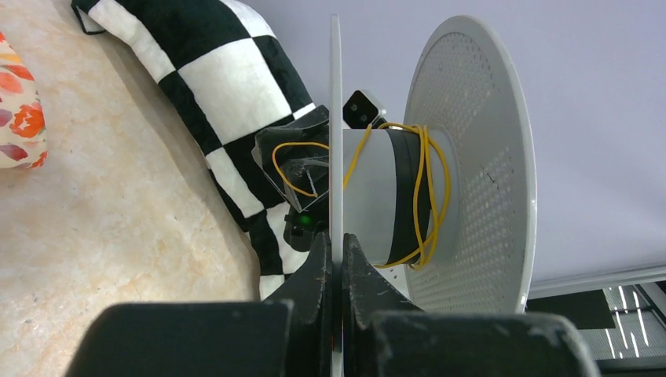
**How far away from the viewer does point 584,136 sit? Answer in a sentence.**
The camera is 76.9 cm from point 584,136.

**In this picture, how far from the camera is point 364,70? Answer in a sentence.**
That's 85.0 cm.

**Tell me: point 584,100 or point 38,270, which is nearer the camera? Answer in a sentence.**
Point 38,270 is closer to the camera.

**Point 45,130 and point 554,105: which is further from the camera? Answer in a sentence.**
Point 554,105 sits farther back.

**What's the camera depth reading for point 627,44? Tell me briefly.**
68.7 cm, roughly.

